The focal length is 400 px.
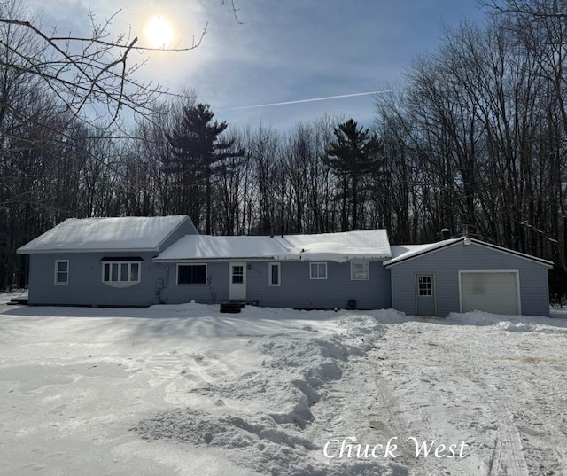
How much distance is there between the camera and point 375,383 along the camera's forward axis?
21.4ft

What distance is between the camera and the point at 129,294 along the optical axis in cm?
2023

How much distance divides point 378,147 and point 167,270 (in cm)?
1994

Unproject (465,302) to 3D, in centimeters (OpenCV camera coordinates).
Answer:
(783, 278, 1714)

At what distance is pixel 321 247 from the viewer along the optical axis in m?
20.0

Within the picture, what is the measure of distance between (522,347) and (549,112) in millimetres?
14841

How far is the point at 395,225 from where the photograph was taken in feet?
107

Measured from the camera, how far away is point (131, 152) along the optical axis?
4.97 meters

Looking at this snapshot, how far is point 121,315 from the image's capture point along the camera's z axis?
16.4 meters

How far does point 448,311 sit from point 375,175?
55.3ft

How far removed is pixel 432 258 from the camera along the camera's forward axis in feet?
57.3

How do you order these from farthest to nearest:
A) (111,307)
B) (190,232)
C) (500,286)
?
(190,232)
(111,307)
(500,286)

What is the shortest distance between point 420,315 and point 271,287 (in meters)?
6.97

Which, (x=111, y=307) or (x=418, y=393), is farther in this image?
(x=111, y=307)

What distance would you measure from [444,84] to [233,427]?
28.1 metres

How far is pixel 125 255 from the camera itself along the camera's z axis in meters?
20.5

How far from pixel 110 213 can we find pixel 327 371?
31.8 metres

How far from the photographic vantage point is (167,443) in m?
3.66

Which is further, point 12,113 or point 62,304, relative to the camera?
point 62,304

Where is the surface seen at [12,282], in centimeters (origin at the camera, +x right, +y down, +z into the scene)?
(-2264, 371, 3334)

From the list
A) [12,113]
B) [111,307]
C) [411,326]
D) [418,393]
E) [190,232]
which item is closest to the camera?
[12,113]

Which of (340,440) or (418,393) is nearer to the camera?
(340,440)

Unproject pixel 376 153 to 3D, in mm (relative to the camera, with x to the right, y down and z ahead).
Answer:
(7397, -6725, 31844)
